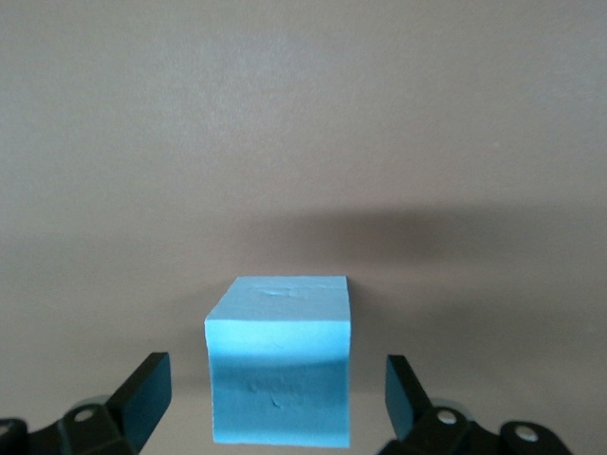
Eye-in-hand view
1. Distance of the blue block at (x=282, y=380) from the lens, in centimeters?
15.2 centimeters
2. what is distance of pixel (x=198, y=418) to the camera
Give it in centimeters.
22.9 centimeters
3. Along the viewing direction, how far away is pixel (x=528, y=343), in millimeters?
207 millimeters
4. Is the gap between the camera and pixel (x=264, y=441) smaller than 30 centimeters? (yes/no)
Yes
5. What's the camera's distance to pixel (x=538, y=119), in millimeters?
186 millimeters
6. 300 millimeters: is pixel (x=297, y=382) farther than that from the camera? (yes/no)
No
